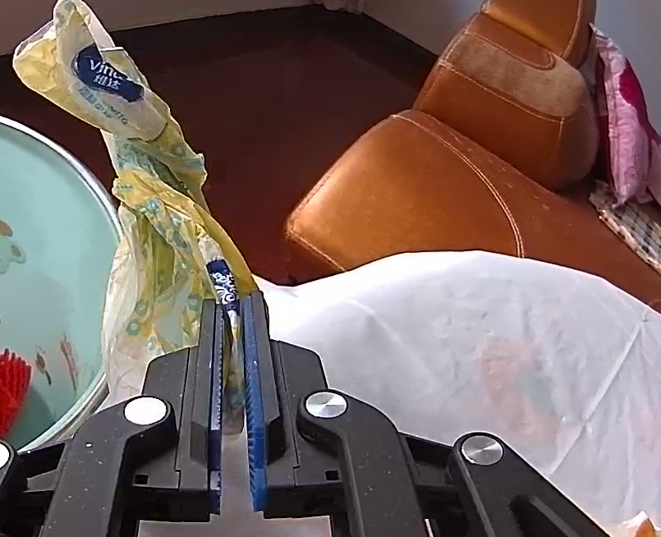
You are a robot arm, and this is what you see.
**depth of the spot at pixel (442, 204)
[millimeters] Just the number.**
832

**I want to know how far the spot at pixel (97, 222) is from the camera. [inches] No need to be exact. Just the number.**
9

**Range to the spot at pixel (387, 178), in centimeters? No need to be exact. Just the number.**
83

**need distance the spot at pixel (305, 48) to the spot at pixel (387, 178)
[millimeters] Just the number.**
1578

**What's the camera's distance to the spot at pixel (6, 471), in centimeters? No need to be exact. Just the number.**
6

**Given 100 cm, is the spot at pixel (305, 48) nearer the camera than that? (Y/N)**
N

